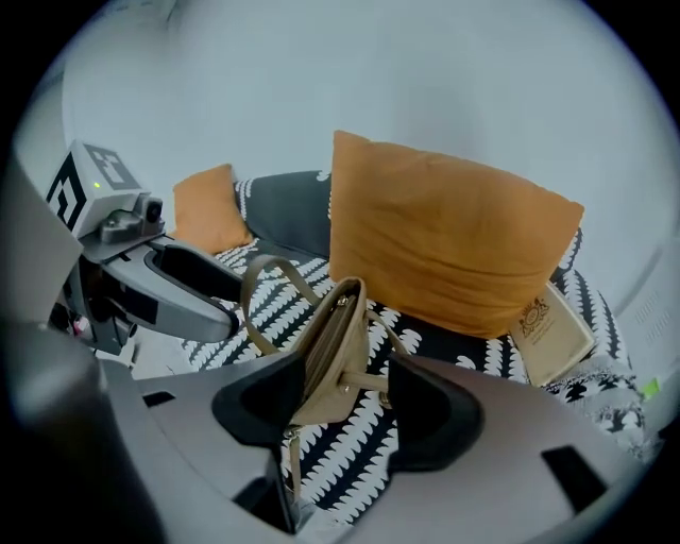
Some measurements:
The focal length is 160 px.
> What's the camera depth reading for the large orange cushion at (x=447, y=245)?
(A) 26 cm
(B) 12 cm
A
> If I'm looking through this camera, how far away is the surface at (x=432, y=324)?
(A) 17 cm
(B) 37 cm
B
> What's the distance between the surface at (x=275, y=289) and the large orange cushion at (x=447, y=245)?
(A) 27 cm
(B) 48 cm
B
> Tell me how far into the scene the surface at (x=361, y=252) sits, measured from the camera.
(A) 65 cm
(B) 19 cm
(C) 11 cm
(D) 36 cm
D
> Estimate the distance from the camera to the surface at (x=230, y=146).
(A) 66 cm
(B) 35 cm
A
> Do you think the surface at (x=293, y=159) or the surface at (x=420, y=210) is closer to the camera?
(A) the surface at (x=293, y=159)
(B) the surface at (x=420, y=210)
B
